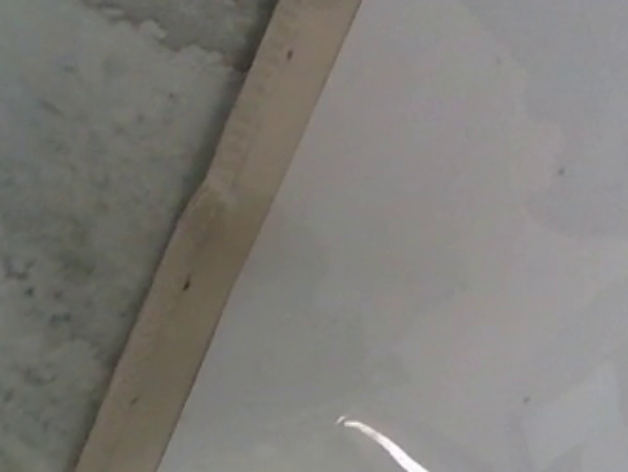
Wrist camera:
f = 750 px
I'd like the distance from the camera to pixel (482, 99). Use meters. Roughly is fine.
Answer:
About 0.11 m from the camera.
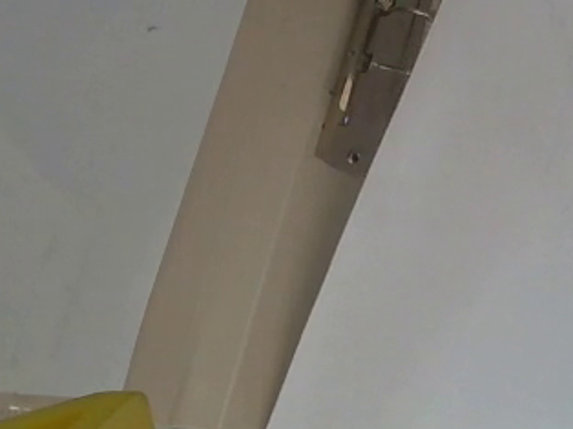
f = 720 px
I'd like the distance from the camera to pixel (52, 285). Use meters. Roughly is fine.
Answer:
About 0.23 m from the camera.
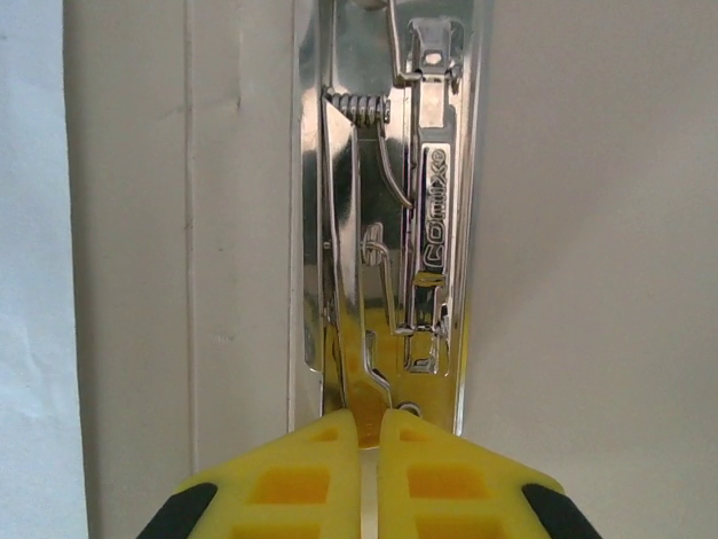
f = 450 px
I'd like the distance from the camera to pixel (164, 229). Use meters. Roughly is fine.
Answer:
About 0.08 m from the camera.
